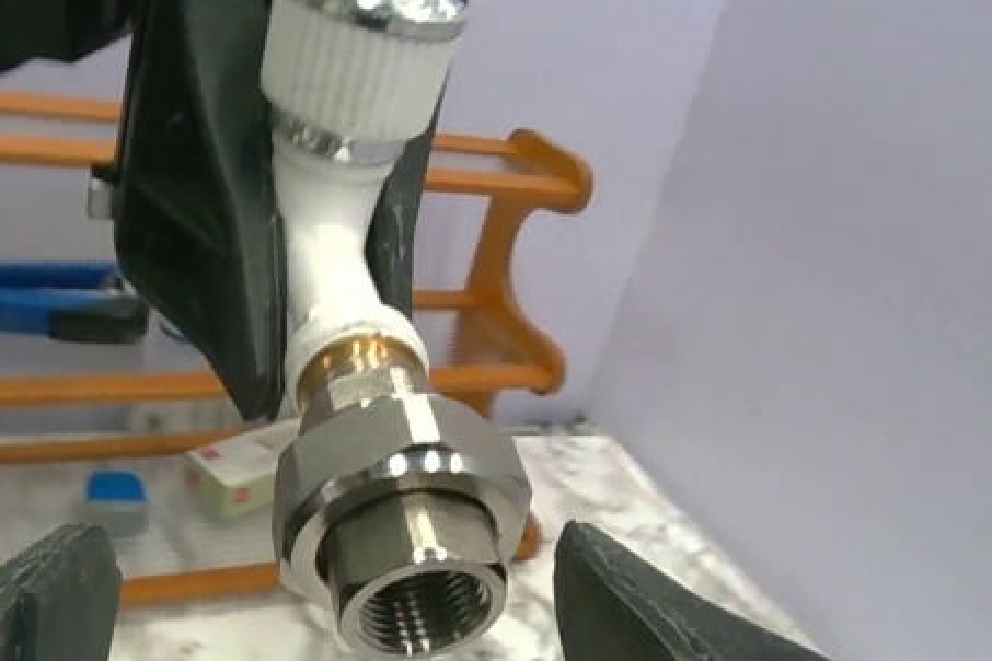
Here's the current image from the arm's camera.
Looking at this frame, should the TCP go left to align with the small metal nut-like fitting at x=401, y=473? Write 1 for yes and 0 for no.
0

